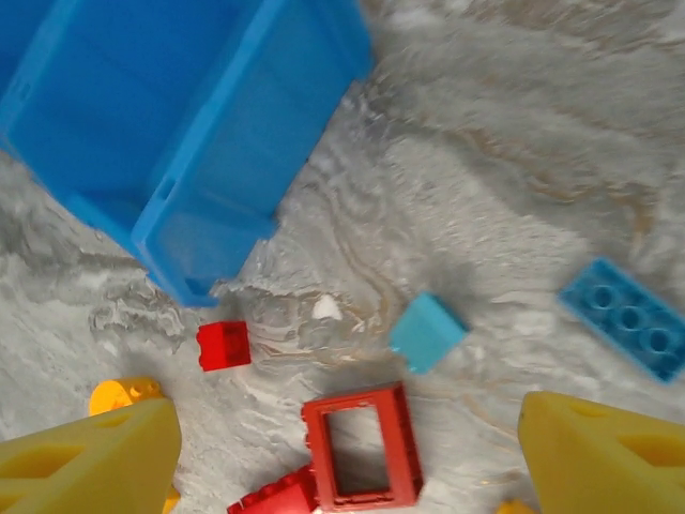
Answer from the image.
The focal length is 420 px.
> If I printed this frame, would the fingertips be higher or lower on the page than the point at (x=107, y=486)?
Higher.
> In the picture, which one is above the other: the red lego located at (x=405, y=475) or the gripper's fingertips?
The gripper's fingertips.
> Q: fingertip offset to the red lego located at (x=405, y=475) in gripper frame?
3.3 cm right / 13.5 cm down / 8.7 cm forward.
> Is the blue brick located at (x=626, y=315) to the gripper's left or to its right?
Right.
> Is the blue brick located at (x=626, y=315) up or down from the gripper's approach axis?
Down.
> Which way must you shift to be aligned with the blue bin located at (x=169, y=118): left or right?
Left.
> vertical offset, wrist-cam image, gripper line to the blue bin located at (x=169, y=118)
2.8 cm up.
